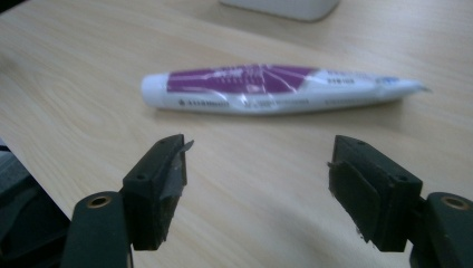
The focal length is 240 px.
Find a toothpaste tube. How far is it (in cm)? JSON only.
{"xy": [254, 88], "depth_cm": 17.8}
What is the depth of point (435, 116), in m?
0.167
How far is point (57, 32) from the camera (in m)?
0.330
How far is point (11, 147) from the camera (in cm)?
21.6
